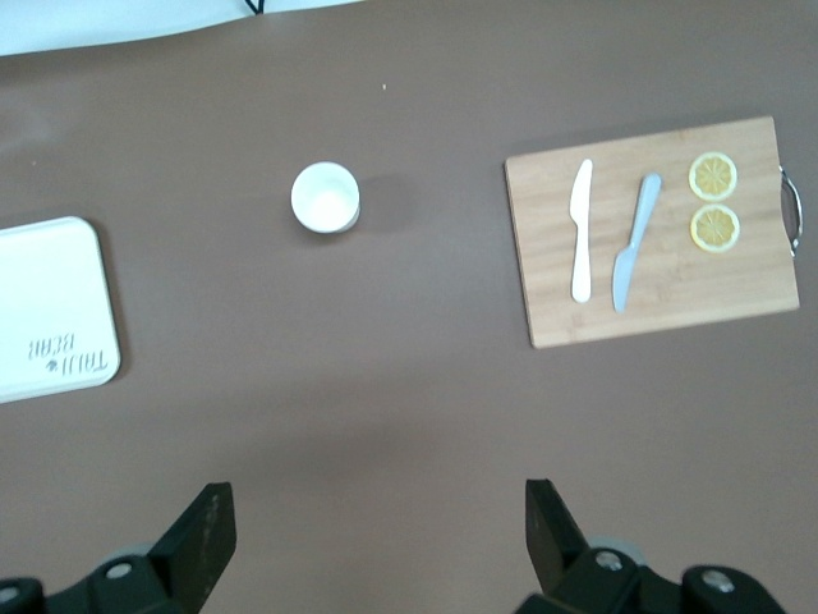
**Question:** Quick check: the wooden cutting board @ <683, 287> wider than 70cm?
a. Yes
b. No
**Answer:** b.

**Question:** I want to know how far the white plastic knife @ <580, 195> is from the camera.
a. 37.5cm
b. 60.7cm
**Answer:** b.

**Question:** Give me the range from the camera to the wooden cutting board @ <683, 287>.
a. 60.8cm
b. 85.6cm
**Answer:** a.

